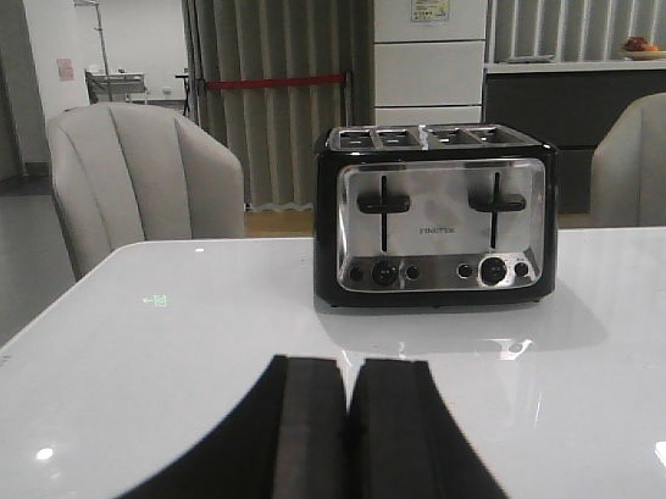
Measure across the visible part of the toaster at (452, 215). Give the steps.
True size ≈ 25.0 cm
Endpoints: (315, 215), (555, 215)
Size in pixels = 555 − 315 = 240 px
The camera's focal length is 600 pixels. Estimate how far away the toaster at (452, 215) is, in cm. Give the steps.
Depth = focal length × true size ÷ size in pixels = 600 × 25.0 ÷ 240 = 62.5 cm
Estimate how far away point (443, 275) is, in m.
0.634
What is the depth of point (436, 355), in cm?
55.7
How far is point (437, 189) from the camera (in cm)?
61.1
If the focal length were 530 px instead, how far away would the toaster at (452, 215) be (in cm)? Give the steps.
Depth = focal length × true size ÷ size in pixels = 530 × 25.0 ÷ 240 = 55.2 cm
